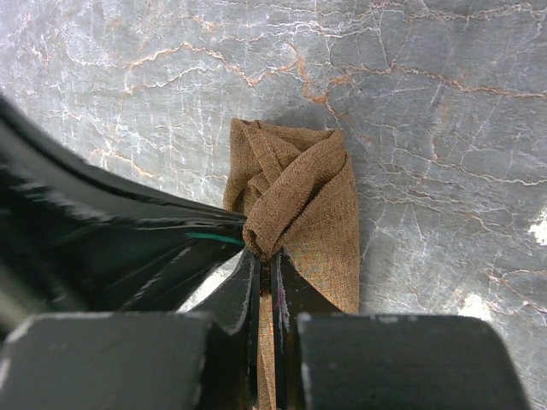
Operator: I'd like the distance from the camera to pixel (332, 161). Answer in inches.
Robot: Roughly 5.8 in.
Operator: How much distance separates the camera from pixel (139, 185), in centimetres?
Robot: Somewhere near 13.7 cm.
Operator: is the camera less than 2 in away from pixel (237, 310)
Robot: No.
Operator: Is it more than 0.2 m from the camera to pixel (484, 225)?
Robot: No.
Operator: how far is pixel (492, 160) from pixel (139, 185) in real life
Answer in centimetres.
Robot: About 15.5 cm.
